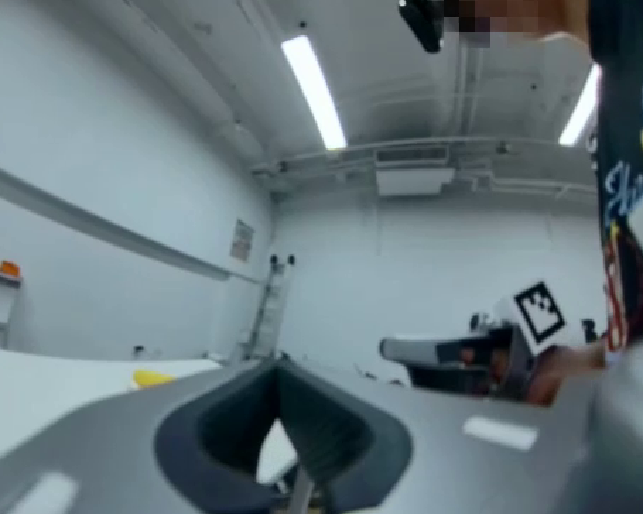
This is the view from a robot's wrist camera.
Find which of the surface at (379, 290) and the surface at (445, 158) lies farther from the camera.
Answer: The surface at (379, 290).
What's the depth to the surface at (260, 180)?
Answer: 3.17 meters.
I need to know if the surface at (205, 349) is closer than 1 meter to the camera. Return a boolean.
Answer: False
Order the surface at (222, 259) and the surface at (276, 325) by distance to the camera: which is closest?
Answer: The surface at (222, 259).
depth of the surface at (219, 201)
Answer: 2.40 meters.
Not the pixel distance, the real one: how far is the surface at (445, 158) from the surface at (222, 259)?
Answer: 2.95 meters.
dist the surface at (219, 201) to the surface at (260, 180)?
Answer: 0.99 meters.
